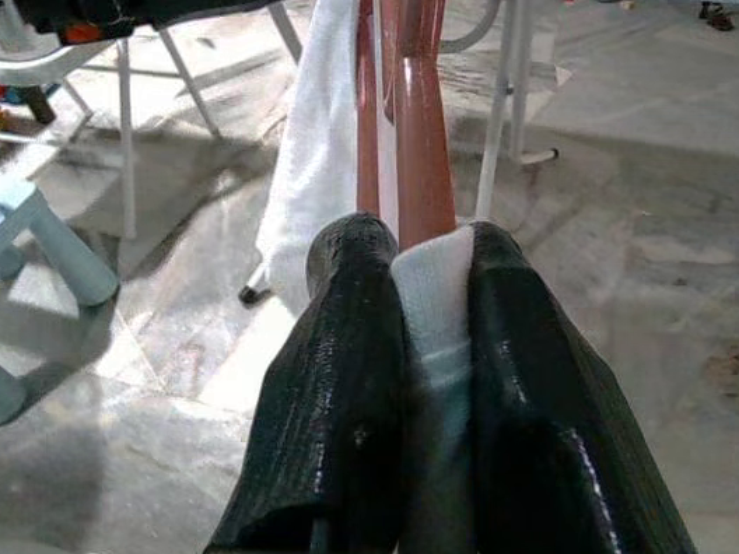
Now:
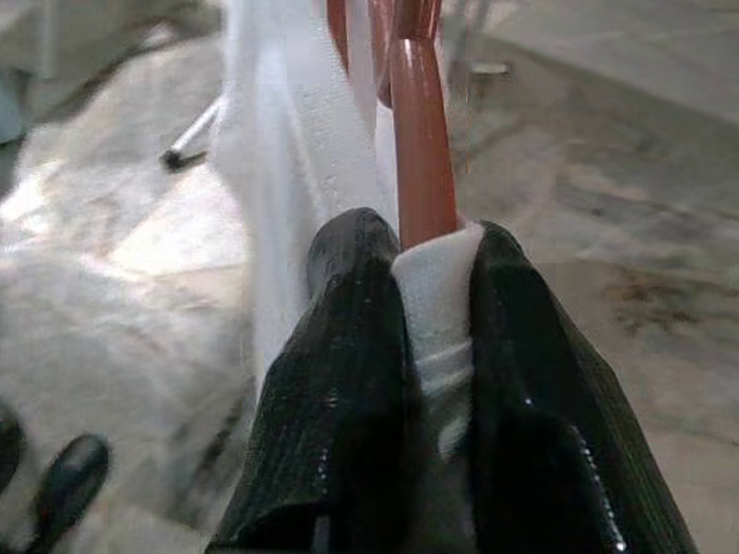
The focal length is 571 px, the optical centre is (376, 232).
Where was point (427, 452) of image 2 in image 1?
on the gripper
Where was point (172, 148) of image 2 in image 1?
[247, 285]
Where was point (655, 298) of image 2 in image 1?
out of view
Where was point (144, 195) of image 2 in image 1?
[226, 333]
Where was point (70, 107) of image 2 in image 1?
[154, 261]
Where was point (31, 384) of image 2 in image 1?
[138, 538]
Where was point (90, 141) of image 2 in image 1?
[173, 290]
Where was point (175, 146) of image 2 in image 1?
[249, 282]
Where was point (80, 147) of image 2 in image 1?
[166, 297]
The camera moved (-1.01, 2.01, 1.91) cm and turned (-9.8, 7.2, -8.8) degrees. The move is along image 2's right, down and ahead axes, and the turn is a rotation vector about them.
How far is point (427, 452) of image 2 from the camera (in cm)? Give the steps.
Match in image 1: it moves with the camera, so can't triangulate
Estimated depth: about 6.5 cm
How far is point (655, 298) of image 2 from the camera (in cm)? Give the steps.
Match in image 1: out of view, so can't triangulate
Estimated depth: about 101.7 cm
